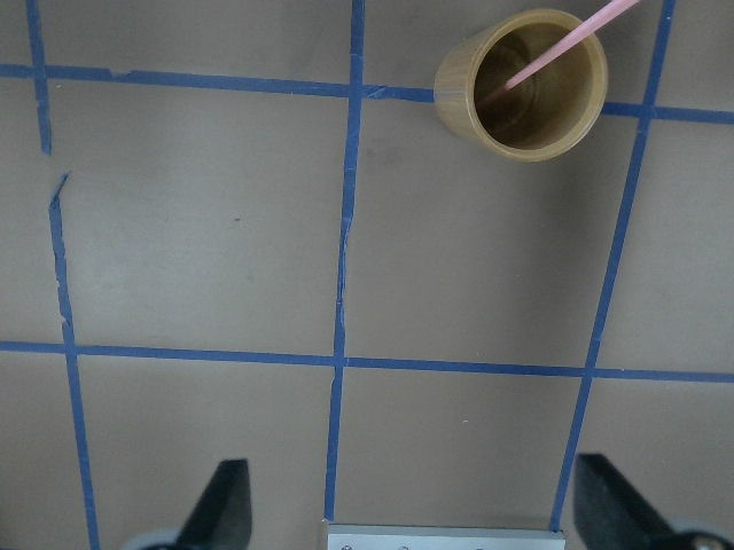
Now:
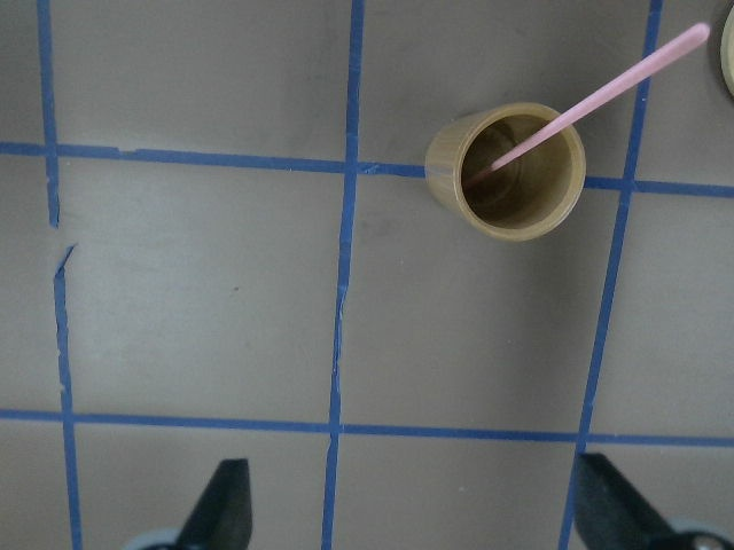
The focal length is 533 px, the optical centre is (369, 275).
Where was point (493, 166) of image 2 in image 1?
[507, 85]
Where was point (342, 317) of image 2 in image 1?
[346, 250]
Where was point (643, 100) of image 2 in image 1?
[668, 18]
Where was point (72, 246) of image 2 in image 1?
[66, 175]
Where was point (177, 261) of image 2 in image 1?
[175, 191]
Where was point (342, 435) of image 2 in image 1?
[346, 369]
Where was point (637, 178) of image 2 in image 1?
[657, 104]
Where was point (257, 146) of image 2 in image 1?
[256, 66]
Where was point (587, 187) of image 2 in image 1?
[605, 112]
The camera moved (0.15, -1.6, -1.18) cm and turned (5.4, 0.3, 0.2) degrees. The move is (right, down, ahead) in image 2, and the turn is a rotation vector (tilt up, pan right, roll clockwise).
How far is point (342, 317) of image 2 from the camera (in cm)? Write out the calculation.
Match in image 1: (346, 250)
Lens distortion: small
Without the rotation = (346, 250) rotated by (-5.4, -0.3, -0.2) degrees = (343, 300)
Disparity in y = 300 - 317 = -17 px
Pixels from centre = 300 - 275 = 25 px
Depth = (focal length * move down - pixels from centre * move ahead) / disparity = (533 * (-1.6) - 25 * (-1.18)) / (-17) = (-852.8 - (-29.5)) / (-17) = -823.3 / (-17) = 48.4 cm
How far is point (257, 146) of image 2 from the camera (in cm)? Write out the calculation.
Match in image 1: (256, 66)
Lens distortion: small
Without the rotation = (256, 66) rotated by (-5.4, -0.3, -0.2) degrees = (256, 122)
Disparity in y = 122 - 146 = -24 px
Pixels from centre = 122 - 275 = -153 px
Depth = (focal length * move down - pixels from centre * move ahead) / disparity = (533 * (-1.6) - (-153) * (-1.18)) / (-24) = (-852.8 - 180.54) / (-24) = -1033.34 / (-24) = 43.1 cm
